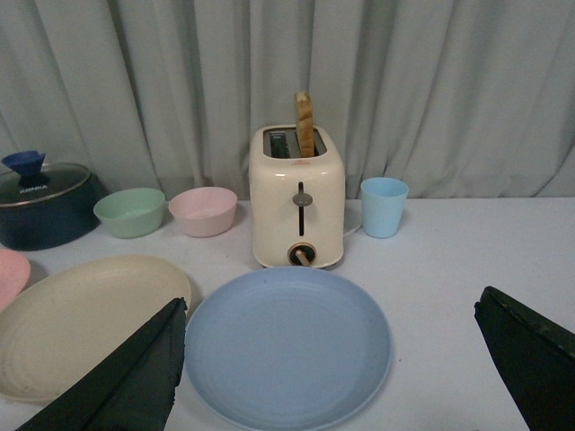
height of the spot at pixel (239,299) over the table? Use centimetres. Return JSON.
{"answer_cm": 1.6}
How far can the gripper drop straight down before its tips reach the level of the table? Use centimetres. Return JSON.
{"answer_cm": 26.7}
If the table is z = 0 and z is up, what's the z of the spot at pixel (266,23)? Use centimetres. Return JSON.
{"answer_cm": 32.2}
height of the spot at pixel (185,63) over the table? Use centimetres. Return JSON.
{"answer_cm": 26.7}
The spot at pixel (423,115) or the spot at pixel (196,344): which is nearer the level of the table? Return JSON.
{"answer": "spot at pixel (196,344)"}
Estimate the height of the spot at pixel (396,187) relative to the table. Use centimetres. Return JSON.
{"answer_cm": 7.3}
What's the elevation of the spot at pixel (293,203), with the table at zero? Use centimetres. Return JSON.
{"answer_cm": 12.4}
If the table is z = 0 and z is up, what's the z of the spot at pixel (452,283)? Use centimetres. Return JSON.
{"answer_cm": 0.0}
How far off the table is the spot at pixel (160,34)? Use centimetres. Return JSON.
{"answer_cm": 31.0}
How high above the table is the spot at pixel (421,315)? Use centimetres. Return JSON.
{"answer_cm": 0.0}
